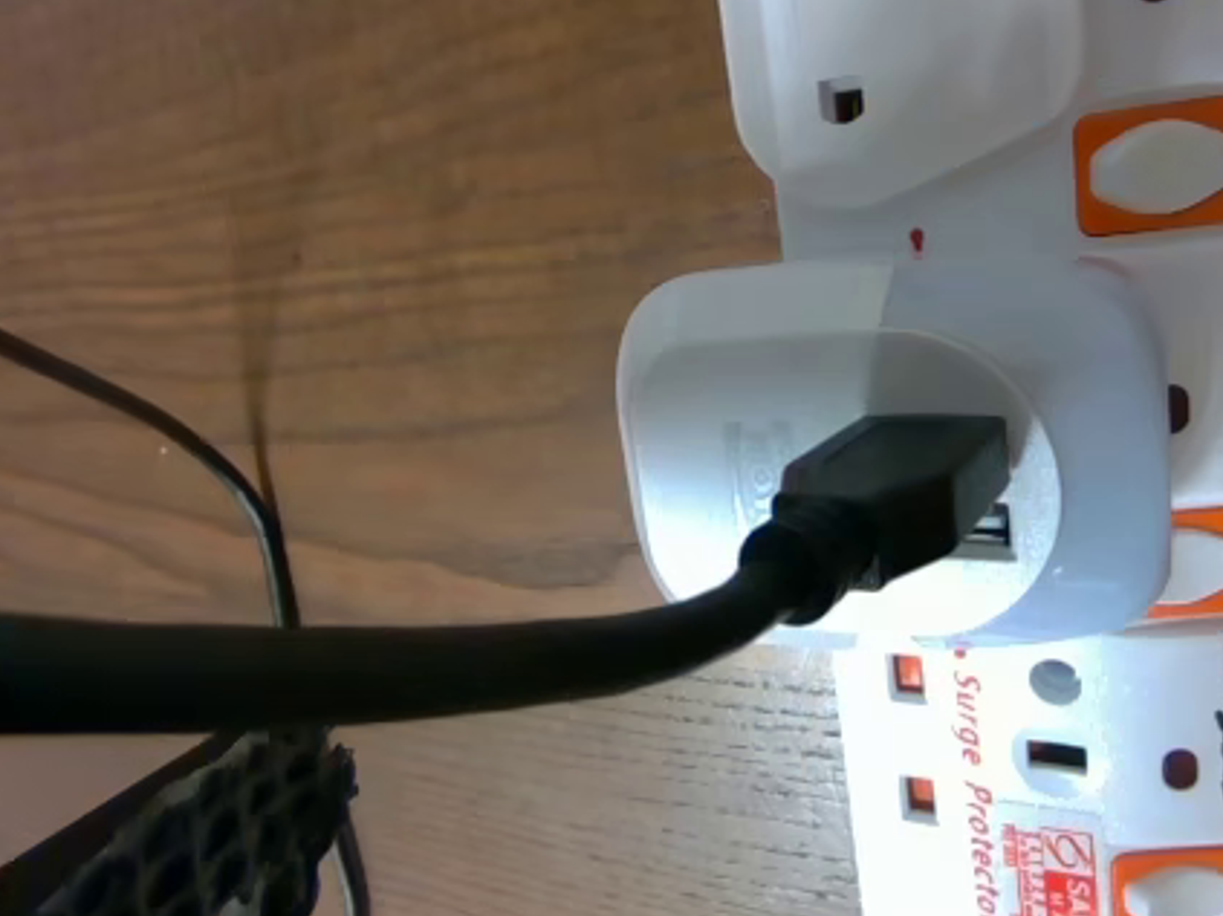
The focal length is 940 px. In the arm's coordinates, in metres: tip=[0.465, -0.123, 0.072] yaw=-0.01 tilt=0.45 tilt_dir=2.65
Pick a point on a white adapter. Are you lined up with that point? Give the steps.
White adapter: at (770, 351)
Spot straight below the gripper: (824, 645)
Gap right in the picture: about -0.007 m
Gap up in the picture: about 0.037 m
Picture right, in the arm's axes = (cos(yaw), sin(yaw)) = (cos(-0.01), sin(-0.01)) = (1.000, -0.010)
Picture up, in the arm's axes = (-sin(yaw), cos(yaw)) = (0.010, 1.000)
Move = gap right * picture right + gap up * picture up = -0.007 * (1.000, -0.010) + 0.037 * (0.010, 1.000) = (-0.007, 0.037) m
New position = tip + move = (0.465, -0.123) + (-0.007, 0.037) = (0.458, -0.086) m
Length of the move = sqrt((-0.007)^2 + 0.037^2) = 0.038 m
Lined up (within 0.02 m)? 0.038 >= 0.02, so no
